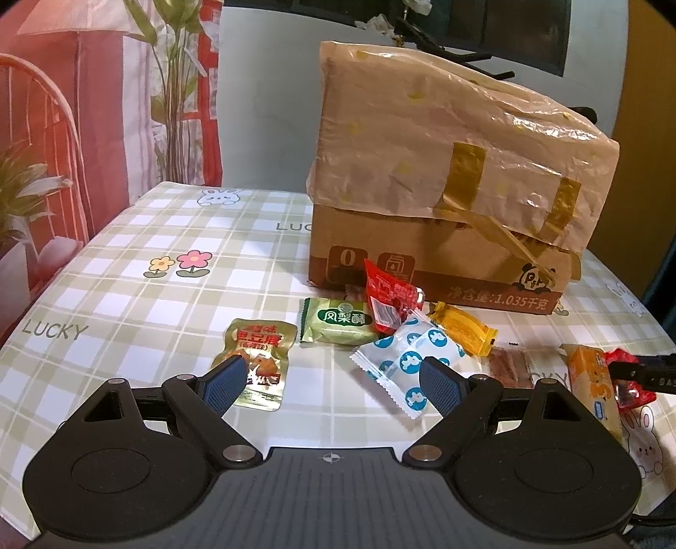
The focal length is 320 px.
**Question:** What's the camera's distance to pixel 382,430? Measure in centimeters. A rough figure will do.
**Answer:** 19 centimeters

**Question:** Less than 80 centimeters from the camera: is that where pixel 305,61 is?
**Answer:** no

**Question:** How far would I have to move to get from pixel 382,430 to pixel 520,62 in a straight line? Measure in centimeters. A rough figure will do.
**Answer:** 161 centimeters

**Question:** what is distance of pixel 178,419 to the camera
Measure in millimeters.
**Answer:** 74 millimeters

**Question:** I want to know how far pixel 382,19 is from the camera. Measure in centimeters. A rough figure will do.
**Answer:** 118 centimeters

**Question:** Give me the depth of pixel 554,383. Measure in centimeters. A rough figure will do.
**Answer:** 8 centimeters

